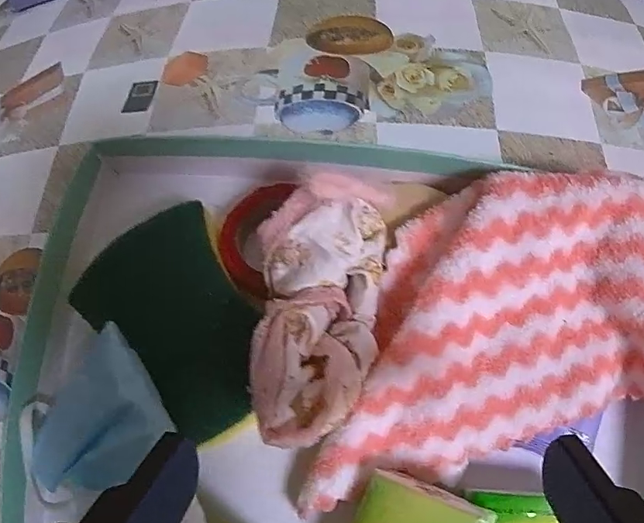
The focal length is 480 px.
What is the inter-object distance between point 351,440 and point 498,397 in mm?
59

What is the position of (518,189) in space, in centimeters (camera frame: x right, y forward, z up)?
(7.8, 17.8, 3.0)

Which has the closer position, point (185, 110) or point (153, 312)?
point (153, 312)

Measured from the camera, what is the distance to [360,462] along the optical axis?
0.169 m

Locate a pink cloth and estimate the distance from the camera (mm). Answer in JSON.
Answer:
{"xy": [319, 301], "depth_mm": 162}

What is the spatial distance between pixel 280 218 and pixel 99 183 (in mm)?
125

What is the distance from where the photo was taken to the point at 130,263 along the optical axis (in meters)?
0.194

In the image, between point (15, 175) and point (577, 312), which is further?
point (15, 175)

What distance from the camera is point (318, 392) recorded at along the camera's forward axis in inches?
5.63

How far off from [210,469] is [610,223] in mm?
199

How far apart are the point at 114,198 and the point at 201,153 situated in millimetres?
59

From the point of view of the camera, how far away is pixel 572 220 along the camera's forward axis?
0.563 feet

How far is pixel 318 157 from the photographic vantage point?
0.217 meters

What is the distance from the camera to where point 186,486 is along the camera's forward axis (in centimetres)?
9.7

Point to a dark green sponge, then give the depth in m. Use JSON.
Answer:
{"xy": [172, 301], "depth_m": 0.186}

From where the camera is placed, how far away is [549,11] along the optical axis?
28.1 centimetres

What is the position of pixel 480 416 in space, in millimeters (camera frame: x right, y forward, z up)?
(60, 166, -58)

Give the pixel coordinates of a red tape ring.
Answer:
[249, 239]

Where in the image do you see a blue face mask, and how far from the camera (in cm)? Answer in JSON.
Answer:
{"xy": [91, 418], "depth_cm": 14.6}

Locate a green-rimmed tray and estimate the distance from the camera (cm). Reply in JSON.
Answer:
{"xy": [52, 255], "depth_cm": 20.6}

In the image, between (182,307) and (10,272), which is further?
(10,272)

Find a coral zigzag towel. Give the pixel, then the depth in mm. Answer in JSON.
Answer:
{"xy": [536, 317], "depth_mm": 176}

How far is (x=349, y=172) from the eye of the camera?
0.223 metres
